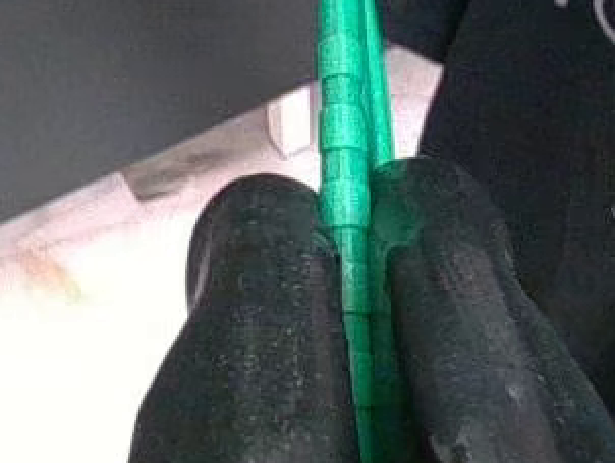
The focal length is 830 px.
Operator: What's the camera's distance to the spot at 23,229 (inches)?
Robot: Measured from the camera, the spot at 23,229 is 39.4 inches away.
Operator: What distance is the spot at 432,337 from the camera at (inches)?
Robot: The spot at 432,337 sits 2.6 inches from the camera.
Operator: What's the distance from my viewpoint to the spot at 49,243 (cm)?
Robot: Along the camera's viewing axis, the spot at 49,243 is 99.1 centimeters out.
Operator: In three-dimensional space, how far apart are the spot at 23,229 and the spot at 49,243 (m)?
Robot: A straight line from the spot at 23,229 to the spot at 49,243 would be 0.041 meters long.
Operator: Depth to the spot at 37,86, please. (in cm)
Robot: The z-distance from the camera to the spot at 37,86 is 61.2 centimeters.
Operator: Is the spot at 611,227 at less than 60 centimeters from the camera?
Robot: Yes
